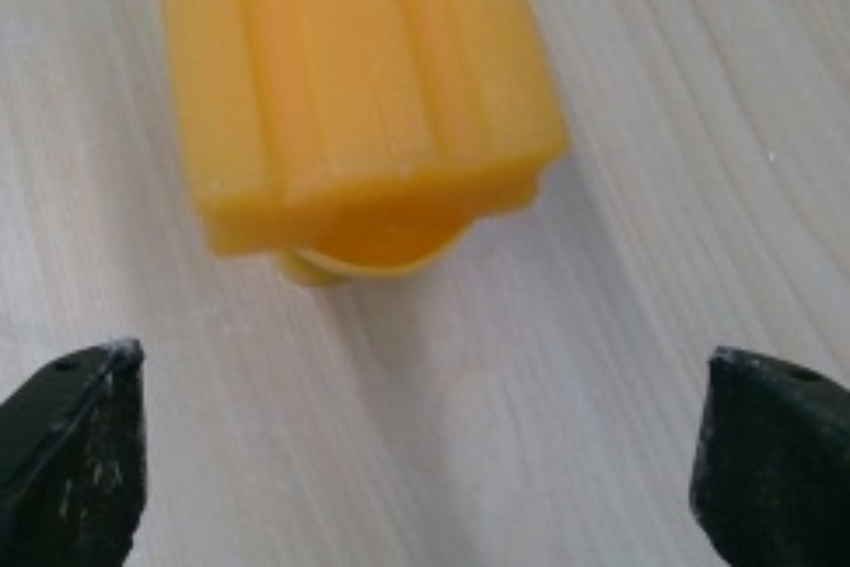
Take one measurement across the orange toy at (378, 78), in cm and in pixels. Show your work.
Physical span ~ 6.9 cm
Opposite edges: (177, 105), (544, 57)
Apparent span = sqrt((544 - 177)**2 + (105 - 57)**2) = 370 px
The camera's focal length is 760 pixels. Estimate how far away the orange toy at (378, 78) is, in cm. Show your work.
Depth = focal length * physical span / apparent span = 760 * 6.9 / 370 = 14.2 cm
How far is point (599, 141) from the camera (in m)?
0.237
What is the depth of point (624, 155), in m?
0.235
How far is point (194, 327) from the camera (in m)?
0.217
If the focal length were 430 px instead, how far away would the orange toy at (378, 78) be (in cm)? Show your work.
Depth = focal length * physical span / apparent span = 430 * 6.9 / 370 = 8.0 cm
